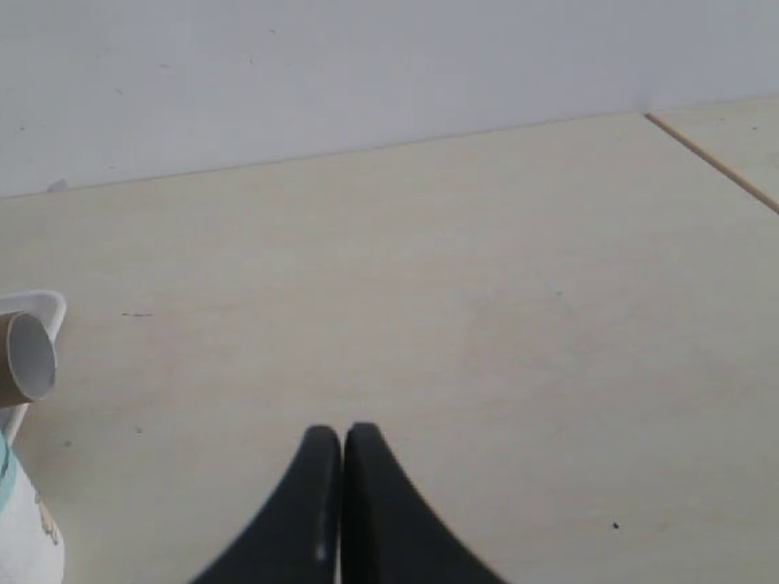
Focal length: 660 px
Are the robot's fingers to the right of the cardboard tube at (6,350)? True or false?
true
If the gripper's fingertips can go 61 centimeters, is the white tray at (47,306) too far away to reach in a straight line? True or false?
false
